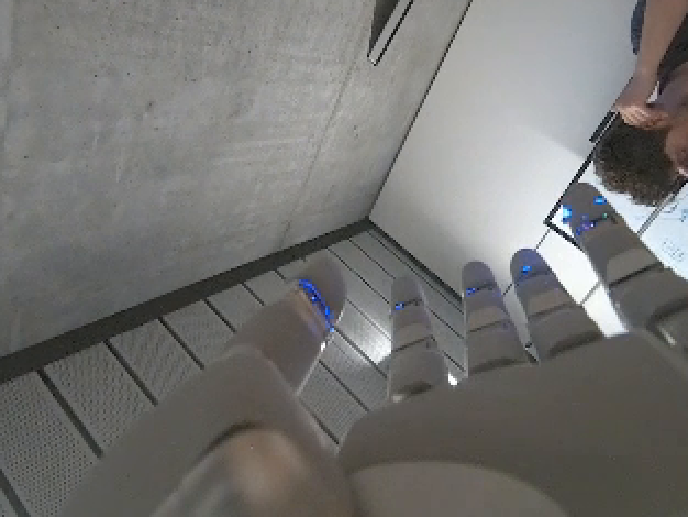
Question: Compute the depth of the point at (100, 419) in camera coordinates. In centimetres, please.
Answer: 141.7 centimetres

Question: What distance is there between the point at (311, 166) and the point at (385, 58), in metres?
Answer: 0.531 metres

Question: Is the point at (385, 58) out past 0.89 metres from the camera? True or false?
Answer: True

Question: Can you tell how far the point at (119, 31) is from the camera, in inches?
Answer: 44.2 inches

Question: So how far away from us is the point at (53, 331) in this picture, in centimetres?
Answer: 152.5 centimetres

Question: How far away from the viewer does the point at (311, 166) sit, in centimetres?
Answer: 210.4 centimetres

